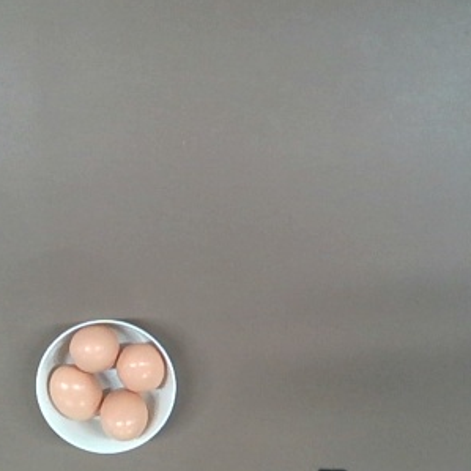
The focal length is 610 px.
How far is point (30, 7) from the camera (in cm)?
51.4
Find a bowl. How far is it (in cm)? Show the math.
Location: (87, 435)
Edge pixels: (37, 386), (175, 386)
Span in the image = 175 - 37 = 138 px
Real span ≈ 11.9 cm
Distance from the camera = focal length · real span / span in the image = 610 · 11.9 / 138 = 52.6 cm
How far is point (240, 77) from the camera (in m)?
0.53
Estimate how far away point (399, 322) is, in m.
0.56
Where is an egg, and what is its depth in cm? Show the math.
Location: (125, 411)
Edge pixels: (124, 389), (124, 440)
Span in the image = 440 - 389 = 51 px
Real span ≈ 4.2 cm
Distance from the camera = focal length · real span / span in the image = 610 · 4.2 / 51 = 50.2 cm
